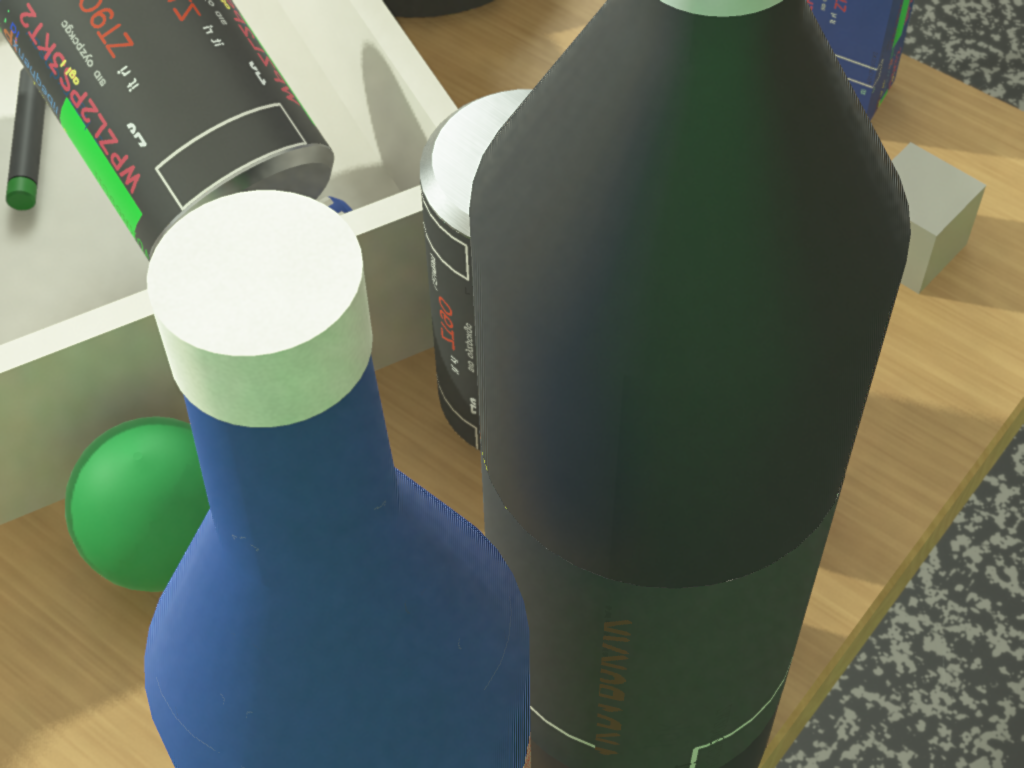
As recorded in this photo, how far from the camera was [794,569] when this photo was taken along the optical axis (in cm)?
37.5

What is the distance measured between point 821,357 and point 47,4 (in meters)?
0.339

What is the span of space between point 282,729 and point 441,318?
0.820ft

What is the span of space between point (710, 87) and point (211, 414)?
0.103m

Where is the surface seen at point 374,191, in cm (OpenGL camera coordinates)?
(-5.4, 7.6, -63.6)

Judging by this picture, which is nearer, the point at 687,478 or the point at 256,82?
the point at 687,478

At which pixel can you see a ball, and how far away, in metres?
(137, 501), 0.494 metres

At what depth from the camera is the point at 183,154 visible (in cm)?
52.3

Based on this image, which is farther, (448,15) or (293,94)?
(448,15)

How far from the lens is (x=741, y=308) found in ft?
0.950

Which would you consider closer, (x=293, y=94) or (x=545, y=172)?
(x=545, y=172)

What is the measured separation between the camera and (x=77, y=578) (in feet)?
1.767

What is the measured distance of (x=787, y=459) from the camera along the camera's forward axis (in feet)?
1.067

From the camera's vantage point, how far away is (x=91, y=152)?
1.778 ft

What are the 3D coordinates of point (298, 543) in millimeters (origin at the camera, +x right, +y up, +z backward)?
(-34, -25, -255)

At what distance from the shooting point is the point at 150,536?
495mm

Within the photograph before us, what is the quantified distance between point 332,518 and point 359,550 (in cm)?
1.3

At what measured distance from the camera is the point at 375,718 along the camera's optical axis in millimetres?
283
